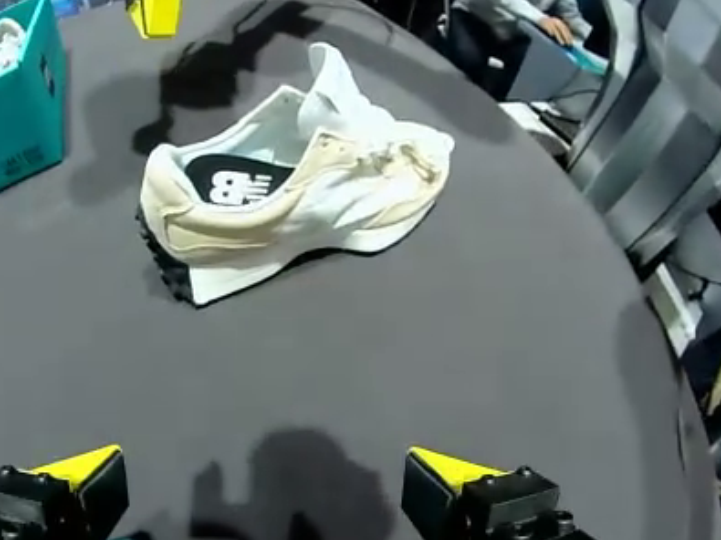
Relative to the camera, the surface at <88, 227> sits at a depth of 29.6 cm.
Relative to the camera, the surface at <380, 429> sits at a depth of 26.3 cm.
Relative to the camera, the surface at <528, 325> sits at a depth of 34.1 cm.
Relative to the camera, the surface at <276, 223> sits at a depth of 25.2 cm.
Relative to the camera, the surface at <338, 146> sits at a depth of 25.0 cm.
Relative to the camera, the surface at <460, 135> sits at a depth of 47.4 cm.
